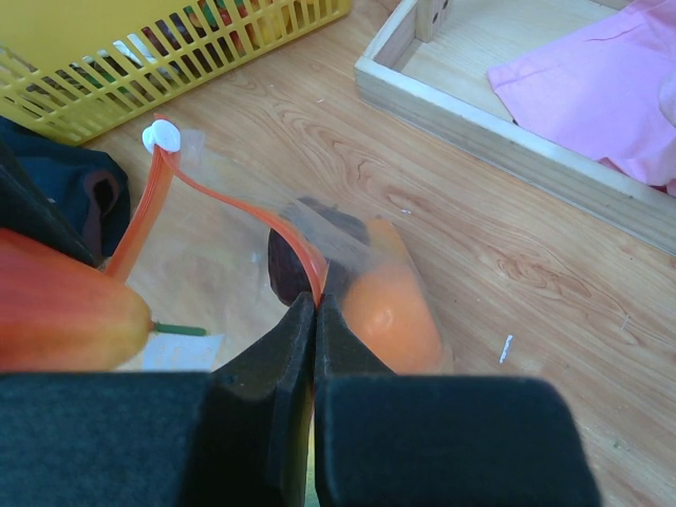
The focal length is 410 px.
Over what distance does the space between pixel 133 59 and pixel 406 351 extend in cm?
40.1

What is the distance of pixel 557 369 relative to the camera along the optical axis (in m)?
0.348

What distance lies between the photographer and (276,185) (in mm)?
431

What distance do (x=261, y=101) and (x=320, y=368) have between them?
447 mm

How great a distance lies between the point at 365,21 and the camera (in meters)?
0.486

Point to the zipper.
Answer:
[160,201]

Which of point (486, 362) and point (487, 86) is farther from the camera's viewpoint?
point (487, 86)

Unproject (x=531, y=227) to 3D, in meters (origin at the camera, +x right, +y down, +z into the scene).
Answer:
(0.186, -0.022, 0.386)

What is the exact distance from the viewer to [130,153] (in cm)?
48.4

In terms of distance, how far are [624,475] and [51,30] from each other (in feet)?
1.966

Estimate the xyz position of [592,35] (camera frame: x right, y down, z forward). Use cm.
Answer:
(26.9, -22.5, 42.5)

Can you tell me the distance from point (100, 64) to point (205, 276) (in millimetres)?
232

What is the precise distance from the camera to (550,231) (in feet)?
1.254

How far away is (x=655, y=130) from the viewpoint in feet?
1.244

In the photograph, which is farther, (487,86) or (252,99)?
(252,99)

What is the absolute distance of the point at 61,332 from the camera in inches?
4.99

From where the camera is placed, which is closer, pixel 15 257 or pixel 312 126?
pixel 15 257

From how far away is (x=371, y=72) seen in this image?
0.402 metres
